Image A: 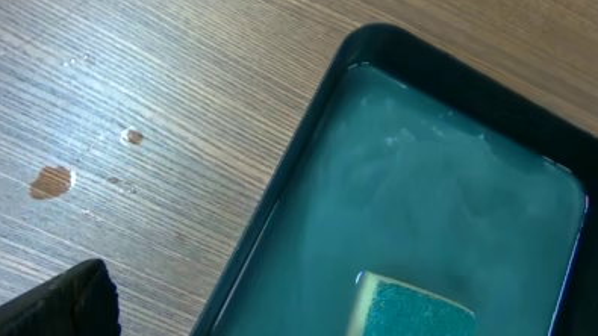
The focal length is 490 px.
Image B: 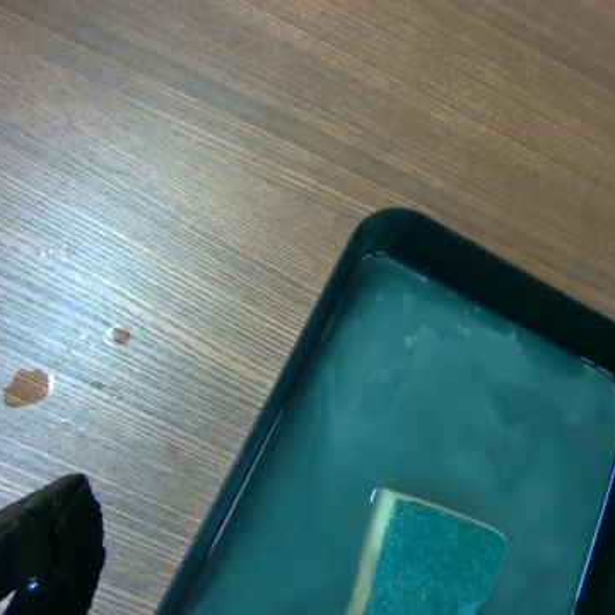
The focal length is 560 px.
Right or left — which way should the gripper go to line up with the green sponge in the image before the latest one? right
